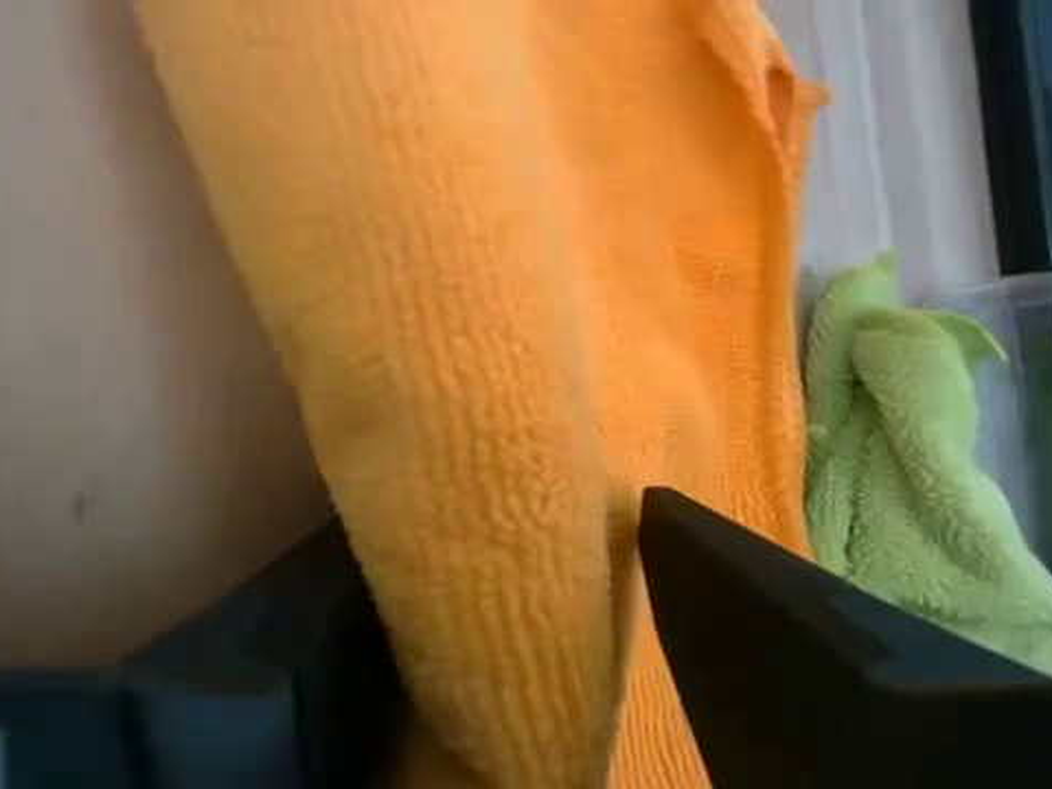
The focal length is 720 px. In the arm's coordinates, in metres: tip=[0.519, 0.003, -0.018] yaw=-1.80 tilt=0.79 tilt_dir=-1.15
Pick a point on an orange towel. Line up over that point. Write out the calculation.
Orange towel: pixel (489, 592)
Going straight down, the gripper lands at: (536, 516)
Gap right in the picture ≈ -0.030 m
Gap up in the picture ≈ -0.005 m
Picture right, in the arm's axes = (cos(yaw), sin(yaw)) = (cos(-1.80), sin(-1.80)) = (-0.227, -0.974)
Picture up, in the arm's axes = (-sin(yaw), cos(yaw)) = (0.974, -0.227)
Move = gap right * picture right + gap up * picture up = -0.030 * (-0.227, -0.974) + (-0.005) * (0.974, -0.227) = (0.002, 0.030) m
Target = tip + move = (0.519, 0.003) + (0.002, 0.030) = (0.521, 0.033) m
Length of the move = sqrt(0.002^2 + 0.030^2) = 0.030 m
Lined up before moving (within 0.02 m)? 0.030 >= 0.02, so no
